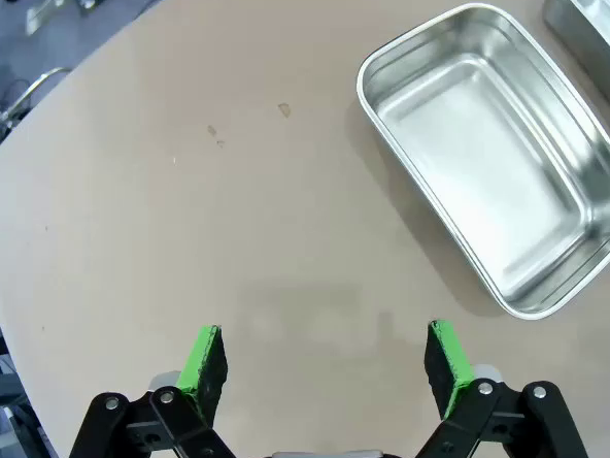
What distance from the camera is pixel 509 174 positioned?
23.5 centimetres

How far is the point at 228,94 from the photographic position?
278 mm

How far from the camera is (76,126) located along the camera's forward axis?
305 millimetres

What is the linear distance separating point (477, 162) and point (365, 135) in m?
0.08

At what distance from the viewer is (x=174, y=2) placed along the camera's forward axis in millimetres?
302

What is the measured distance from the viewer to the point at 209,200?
27.0 cm

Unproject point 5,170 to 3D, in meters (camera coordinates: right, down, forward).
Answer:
(-0.337, -0.065, 0.322)

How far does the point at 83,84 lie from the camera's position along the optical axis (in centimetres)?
31.0

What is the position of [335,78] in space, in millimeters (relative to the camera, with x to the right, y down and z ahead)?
(22, -112, 264)

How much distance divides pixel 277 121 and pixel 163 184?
0.334ft

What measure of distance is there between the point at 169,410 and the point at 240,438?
0.19m

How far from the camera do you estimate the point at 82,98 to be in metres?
0.31

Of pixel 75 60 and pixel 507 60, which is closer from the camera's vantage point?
pixel 507 60

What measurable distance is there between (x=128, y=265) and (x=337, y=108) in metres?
0.20

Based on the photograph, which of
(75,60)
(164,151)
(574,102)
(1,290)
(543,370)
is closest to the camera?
(574,102)

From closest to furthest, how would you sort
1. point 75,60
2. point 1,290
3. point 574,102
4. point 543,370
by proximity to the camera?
point 574,102 → point 543,370 → point 1,290 → point 75,60

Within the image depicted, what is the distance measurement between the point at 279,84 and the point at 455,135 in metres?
0.14

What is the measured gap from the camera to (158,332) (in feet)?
0.88

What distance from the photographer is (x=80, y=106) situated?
1.007ft

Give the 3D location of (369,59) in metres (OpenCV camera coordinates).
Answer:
(0.038, -0.101, 0.205)

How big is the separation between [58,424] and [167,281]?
208mm

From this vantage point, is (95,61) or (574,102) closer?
(574,102)

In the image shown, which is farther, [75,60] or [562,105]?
[75,60]
